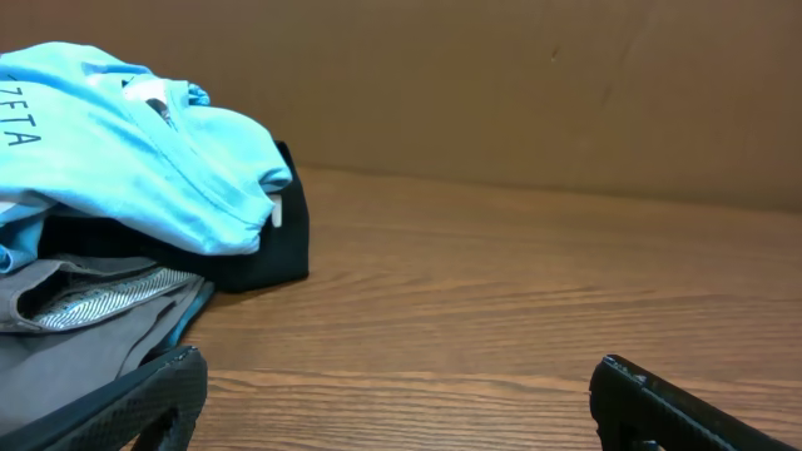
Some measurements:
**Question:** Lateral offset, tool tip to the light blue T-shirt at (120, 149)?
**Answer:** About 0.183 meters left, I think.

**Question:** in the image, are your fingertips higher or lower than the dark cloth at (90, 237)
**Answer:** The fingertips are lower in the image.

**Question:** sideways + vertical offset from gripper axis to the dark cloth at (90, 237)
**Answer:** It's 0.207 meters left and 0.052 meters down.

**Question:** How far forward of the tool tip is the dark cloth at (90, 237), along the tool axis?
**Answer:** Approx. 0.166 meters.

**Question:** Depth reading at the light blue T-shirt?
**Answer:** About 0.262 meters from the camera.

